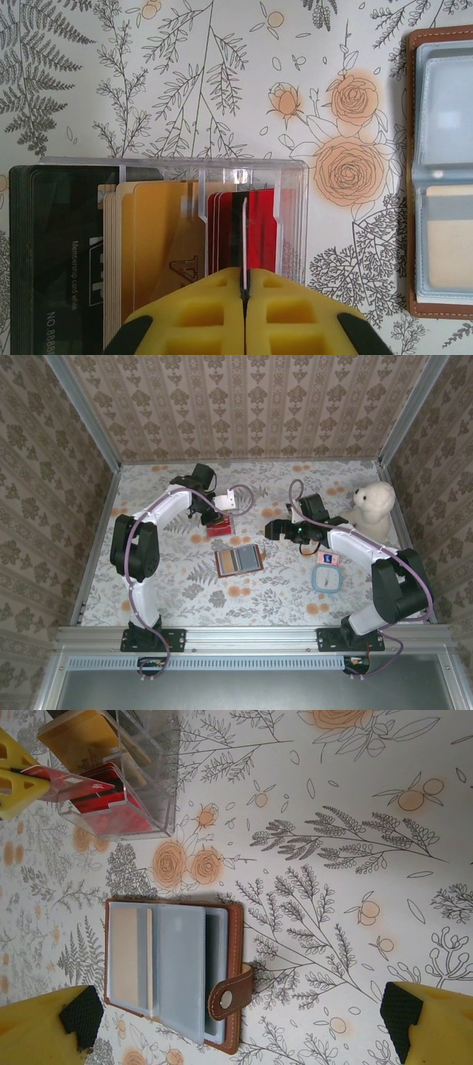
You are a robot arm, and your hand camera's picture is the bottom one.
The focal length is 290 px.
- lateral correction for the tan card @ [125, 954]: Left by 10.2 centimetres.
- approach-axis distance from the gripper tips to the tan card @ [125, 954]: 14.0 centimetres.
